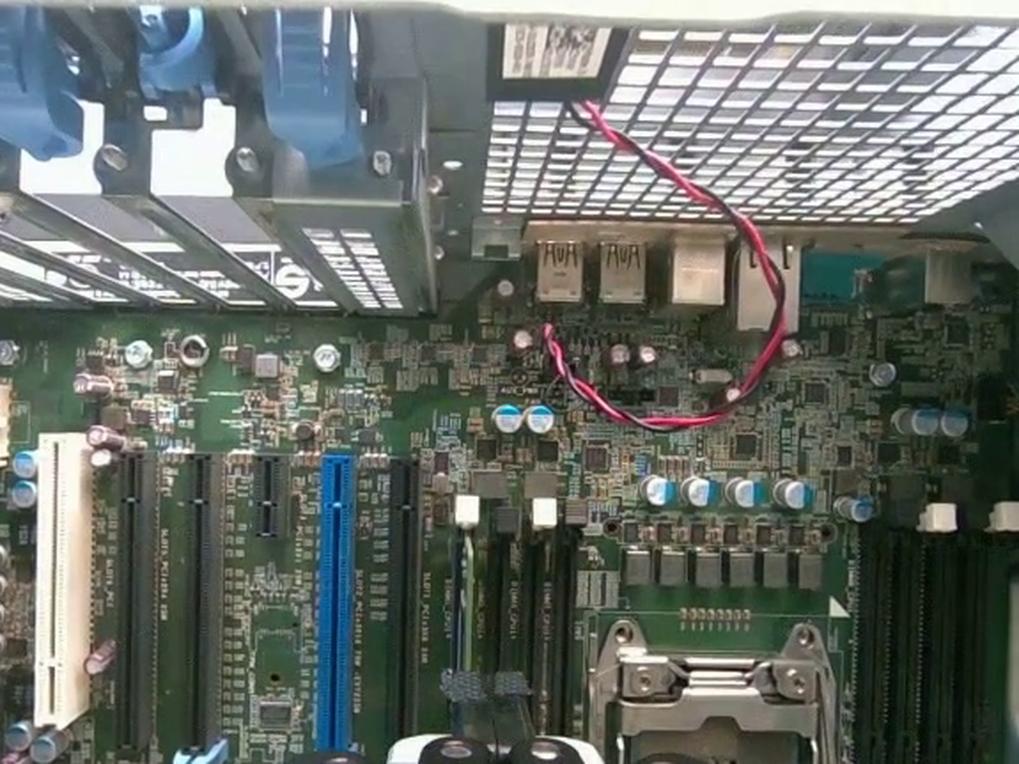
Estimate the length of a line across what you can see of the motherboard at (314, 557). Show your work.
True size ≈ 26.8 cm
Opposite edges: (7, 570), (864, 535)
Size in pixels = √((864 − 7)² + (570 − 535)²) = 858 px
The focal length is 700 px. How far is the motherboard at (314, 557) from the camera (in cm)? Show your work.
Depth = focal length × true size / size in pixels = 700 × 26.8 / 858 = 21.9 cm
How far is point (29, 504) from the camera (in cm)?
20.8
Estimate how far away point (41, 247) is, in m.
0.14
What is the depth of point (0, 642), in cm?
21.6
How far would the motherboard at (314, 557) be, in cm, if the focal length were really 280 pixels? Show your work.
Depth = focal length × true size / size in pixels = 280 × 26.8 / 858 = 8.7 cm
